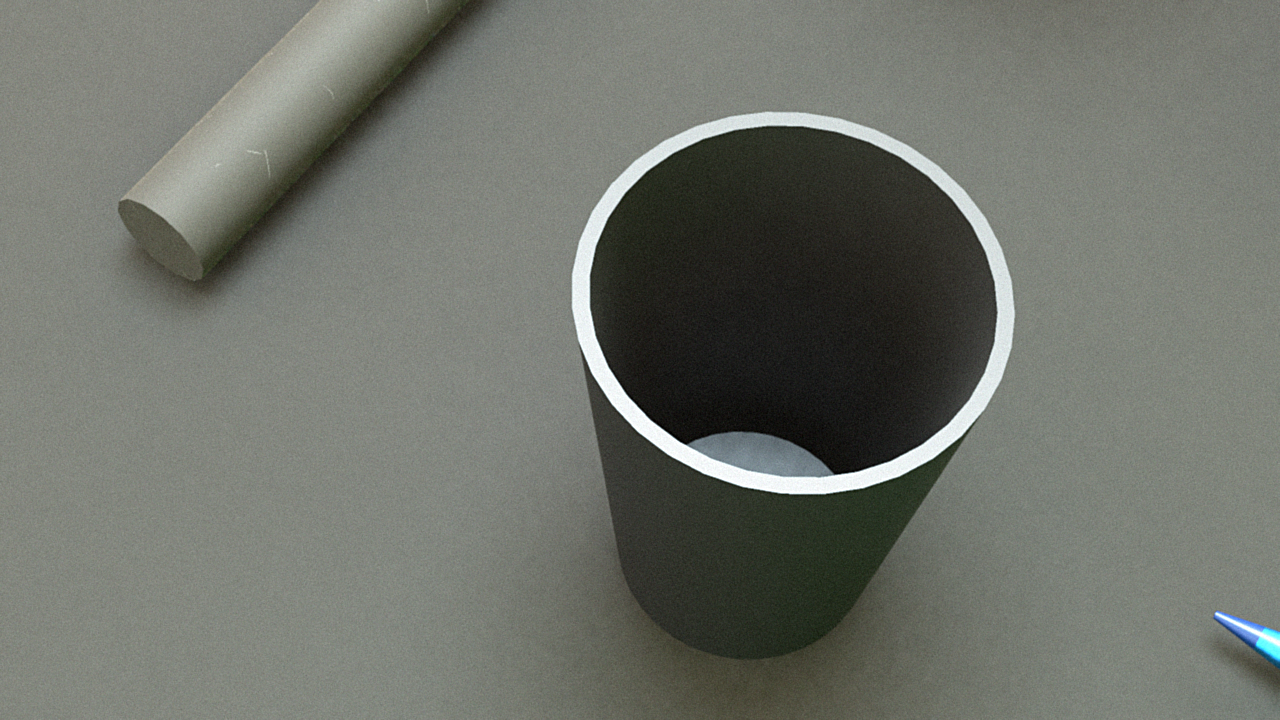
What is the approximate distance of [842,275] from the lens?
0.458 meters

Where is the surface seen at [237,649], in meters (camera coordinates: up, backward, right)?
(-0.061, -0.483, -0.084)

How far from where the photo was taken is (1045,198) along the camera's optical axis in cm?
54.8

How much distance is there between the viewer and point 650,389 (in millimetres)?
477

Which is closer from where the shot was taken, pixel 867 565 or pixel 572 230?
pixel 867 565

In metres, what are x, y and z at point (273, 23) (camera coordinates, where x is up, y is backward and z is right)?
(0.082, -0.563, -0.090)

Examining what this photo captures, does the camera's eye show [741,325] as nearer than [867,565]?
No

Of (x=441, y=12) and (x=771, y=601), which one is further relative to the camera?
(x=441, y=12)

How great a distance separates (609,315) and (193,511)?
0.118 metres

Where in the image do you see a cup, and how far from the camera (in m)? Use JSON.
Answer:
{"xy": [780, 366], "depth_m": 0.488}

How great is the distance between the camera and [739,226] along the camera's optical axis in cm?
45.0

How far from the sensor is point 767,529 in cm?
40.8

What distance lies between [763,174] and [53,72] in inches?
8.00

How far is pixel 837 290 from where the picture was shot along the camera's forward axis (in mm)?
462

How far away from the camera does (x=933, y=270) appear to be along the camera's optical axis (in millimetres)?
436

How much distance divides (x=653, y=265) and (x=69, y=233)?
0.160 metres

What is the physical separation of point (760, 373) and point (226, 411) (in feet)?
0.391

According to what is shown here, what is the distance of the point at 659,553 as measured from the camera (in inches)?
17.52
